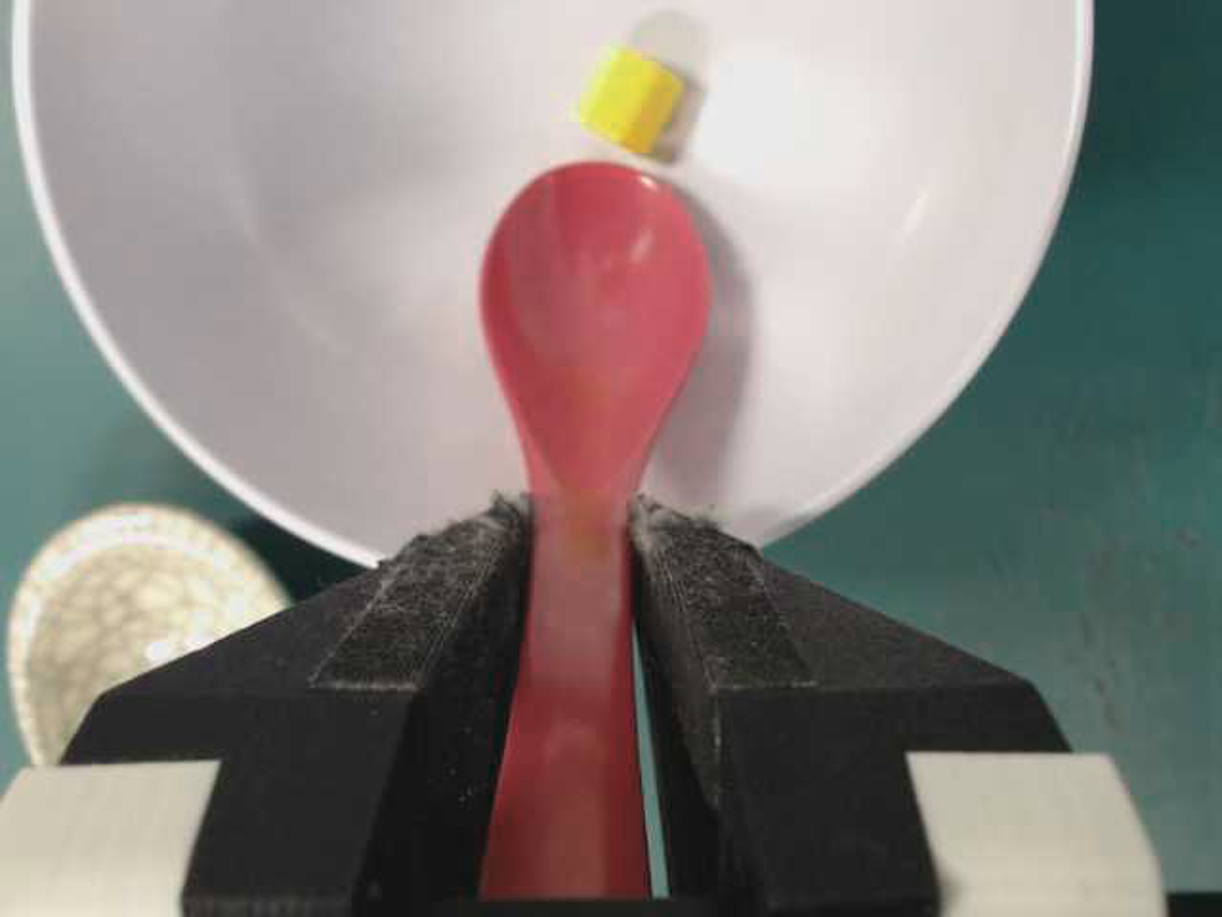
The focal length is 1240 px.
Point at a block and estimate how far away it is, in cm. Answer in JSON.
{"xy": [634, 94], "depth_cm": 19.9}
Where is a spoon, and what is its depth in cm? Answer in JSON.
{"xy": [590, 323], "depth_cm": 19.1}
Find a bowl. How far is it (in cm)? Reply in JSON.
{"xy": [289, 232], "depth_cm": 20.7}
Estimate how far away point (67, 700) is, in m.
0.250
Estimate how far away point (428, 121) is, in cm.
21.5
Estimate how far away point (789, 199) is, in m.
0.202
